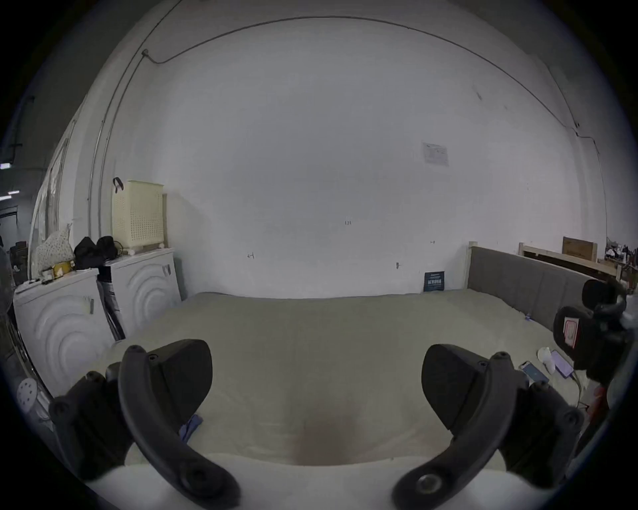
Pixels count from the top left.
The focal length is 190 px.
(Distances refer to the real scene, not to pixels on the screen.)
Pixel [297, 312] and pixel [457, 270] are 119.9 centimetres apart.
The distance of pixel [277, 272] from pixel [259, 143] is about 88.4 centimetres.
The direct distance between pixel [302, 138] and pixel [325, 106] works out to 30.7 centimetres.
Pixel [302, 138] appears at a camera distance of 106.8 centimetres.
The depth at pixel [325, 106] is 102.0 centimetres.
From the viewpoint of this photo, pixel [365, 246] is 117.6 centimetres away.
